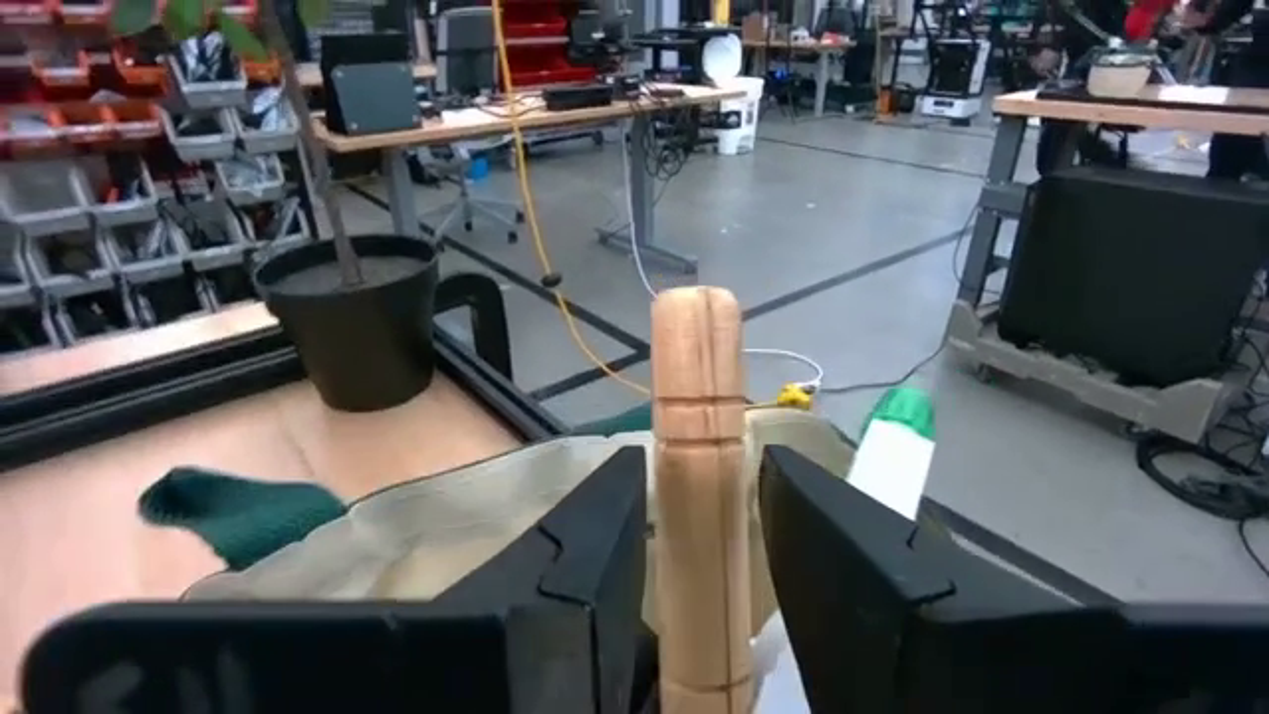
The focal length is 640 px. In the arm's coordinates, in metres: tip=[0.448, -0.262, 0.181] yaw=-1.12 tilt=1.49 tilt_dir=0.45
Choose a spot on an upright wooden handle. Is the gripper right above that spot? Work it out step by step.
Upright wooden handle: at (694, 476)
Spot straight below the gripper: (699, 468)
Error right in the picture ≈ -0.001 m
Error up in the picture ≈ -0.002 m
Picture right, in the arm's axes = (cos(yaw), sin(yaw)) = (cos(-1.12), sin(-1.12)) = (0.436, -0.900)
Picture up, in the arm's axes = (-sin(yaw), cos(yaw)) = (0.900, 0.436)
Move = error right × picture right + error up × picture up = -0.001 × (0.436, -0.900) + (-0.002) × (0.900, 0.436) = (-0.002, 0.000) m
Target = tip + move = (0.448, -0.262) + (-0.002, 0.000) = (0.446, -0.262) m
Distance to move = √((-0.002)² + 0.000²) = 0.002 m
Lined up (within 0.02 m)? 0.002 < 0.02, so yes
